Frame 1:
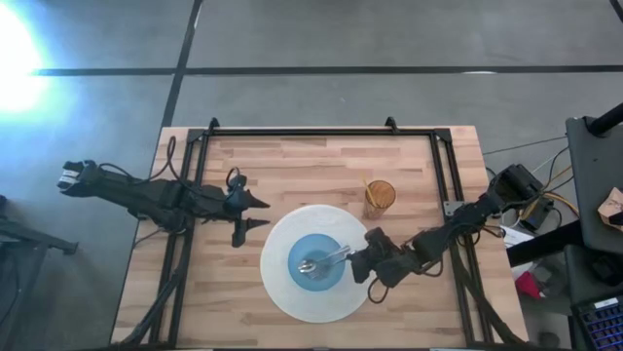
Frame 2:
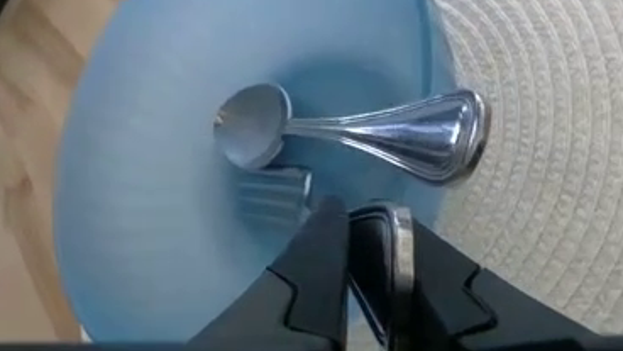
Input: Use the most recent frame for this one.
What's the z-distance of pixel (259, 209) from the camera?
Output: 22.7 centimetres
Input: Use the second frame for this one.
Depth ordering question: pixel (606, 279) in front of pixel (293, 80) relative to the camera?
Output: Yes
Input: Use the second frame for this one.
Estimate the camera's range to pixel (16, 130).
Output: 41.4 centimetres
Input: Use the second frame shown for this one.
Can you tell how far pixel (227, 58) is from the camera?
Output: 23.4 centimetres
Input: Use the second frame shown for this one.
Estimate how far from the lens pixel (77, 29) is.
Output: 39.6 centimetres
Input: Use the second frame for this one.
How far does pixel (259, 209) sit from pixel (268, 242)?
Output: 1.5 centimetres
